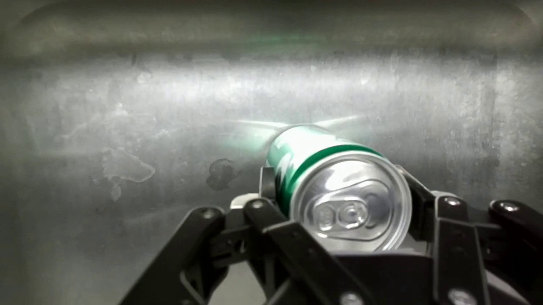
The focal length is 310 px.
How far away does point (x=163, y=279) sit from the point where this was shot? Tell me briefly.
Estimated at 3.3 inches.
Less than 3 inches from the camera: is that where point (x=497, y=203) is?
no
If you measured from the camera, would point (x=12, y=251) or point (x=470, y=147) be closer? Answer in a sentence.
Point (x=12, y=251) is closest.
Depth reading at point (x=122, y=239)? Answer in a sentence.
Its depth is about 8.7 inches.
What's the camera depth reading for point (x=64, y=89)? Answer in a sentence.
The depth is 7.9 inches.
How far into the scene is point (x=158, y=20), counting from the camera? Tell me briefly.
Roughly 7.8 inches.
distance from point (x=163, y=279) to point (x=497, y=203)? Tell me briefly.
Best guess: 5.0 inches.
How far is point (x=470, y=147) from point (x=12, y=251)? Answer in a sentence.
They're about 13.3 inches apart.
